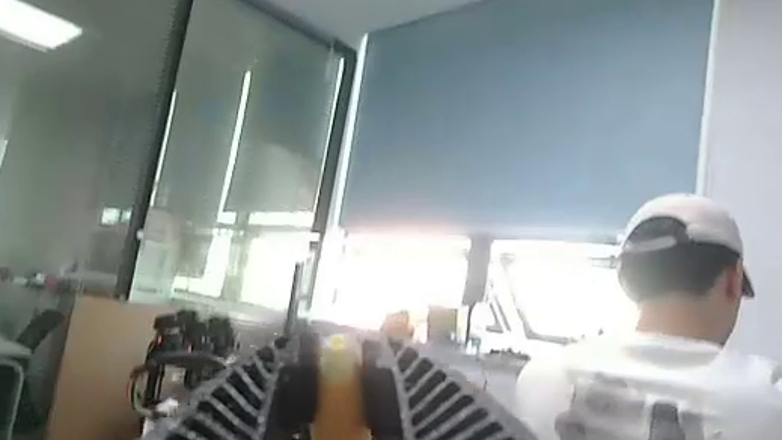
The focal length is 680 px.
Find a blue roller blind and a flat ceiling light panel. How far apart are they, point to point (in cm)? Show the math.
Blue roller blind: pixel (531, 100), depth: about 259.1 cm
Flat ceiling light panel: pixel (20, 18), depth: about 254.0 cm
Gap across the image: about 192.0 cm
Depth gap = 259.1 - 254.0 = 5.1 cm
Total distance = sqrt(gap across the image^2 + depth gap^2) = sqrt(192.0^2 + 5.1^2) = 192.1 cm
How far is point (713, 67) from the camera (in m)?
2.139
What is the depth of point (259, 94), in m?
3.170
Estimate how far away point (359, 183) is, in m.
3.115
